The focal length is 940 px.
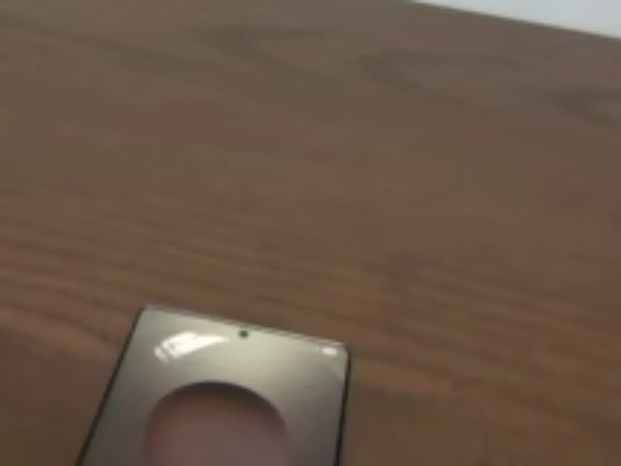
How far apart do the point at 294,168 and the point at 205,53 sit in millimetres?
111

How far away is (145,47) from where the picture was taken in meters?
0.499

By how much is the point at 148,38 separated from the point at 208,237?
6.62 inches

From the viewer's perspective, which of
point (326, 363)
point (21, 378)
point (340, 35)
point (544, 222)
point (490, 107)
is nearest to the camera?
point (21, 378)

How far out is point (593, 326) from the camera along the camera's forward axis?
0.388 m

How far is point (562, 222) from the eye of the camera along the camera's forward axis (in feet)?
1.445

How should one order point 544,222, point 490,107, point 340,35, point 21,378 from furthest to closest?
point 340,35, point 490,107, point 544,222, point 21,378

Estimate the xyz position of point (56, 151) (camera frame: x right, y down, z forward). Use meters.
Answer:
(-0.114, -0.037, 0.411)

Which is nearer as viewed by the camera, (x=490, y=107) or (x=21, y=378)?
(x=21, y=378)

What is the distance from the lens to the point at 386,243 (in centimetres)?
40.4

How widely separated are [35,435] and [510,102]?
1.085 feet

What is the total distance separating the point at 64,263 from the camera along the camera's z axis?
357 millimetres

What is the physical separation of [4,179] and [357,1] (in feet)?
0.951

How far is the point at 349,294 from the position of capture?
1.231 ft

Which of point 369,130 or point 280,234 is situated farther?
point 369,130

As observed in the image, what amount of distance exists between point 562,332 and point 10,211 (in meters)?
0.225

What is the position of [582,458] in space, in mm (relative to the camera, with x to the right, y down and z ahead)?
(92, 76, 332)

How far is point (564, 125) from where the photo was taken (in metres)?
0.514

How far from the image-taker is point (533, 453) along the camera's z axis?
0.331 m

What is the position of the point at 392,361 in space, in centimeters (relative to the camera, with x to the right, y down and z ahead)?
(2.9, 4.6, 35.1)

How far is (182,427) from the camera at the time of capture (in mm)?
310

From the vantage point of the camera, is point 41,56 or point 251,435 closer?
point 251,435

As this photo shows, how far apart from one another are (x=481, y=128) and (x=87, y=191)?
21.4cm
